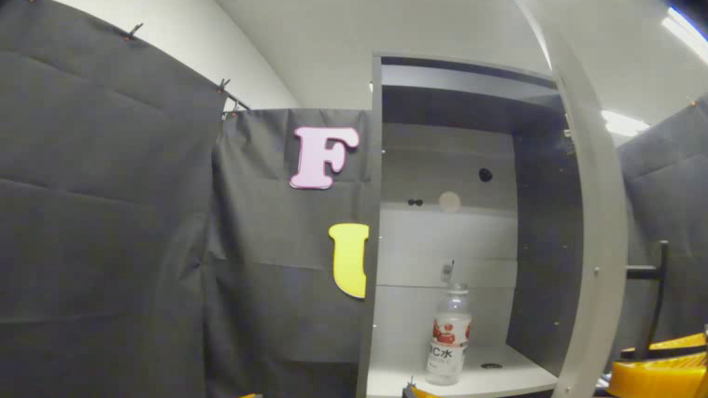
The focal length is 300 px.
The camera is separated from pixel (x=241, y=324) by 1086 millimeters.
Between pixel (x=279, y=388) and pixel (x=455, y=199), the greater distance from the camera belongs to pixel (x=279, y=388).
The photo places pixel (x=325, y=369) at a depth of 1029 millimeters.
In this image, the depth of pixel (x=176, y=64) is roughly 1104 millimeters.
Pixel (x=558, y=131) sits 561 millimeters from the camera.
